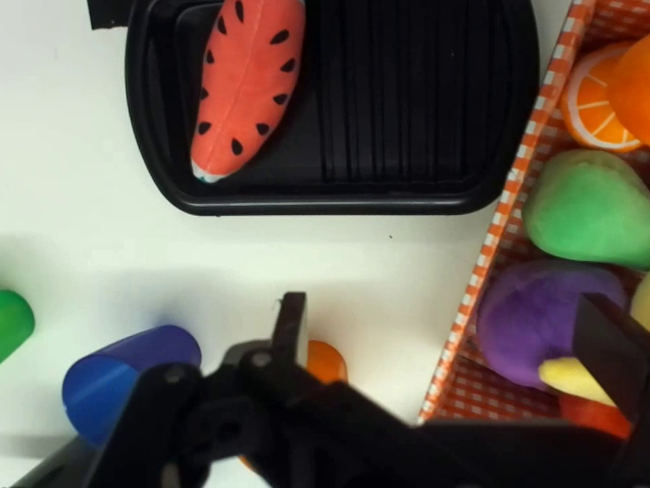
At what distance from the camera does the tray seen at (421, 95) appear? (in m) Round it. Number only. 0.31
Please tell me whether the box seen at (503, 204) or the purple toy seen at (537, 318) is farther from the camera. purple toy
Depth of pixel (639, 171) from the viewer? (in m) Round it. Number only. 0.28
Which is farther away in this picture, pixel (235, 118) or the green toy seen at (598, 210)? pixel (235, 118)
Pixel (162, 184) — depth? (in m) Round it. Number only. 0.35
Say the depth of pixel (514, 228). (in m) Round it. Number only. 0.32
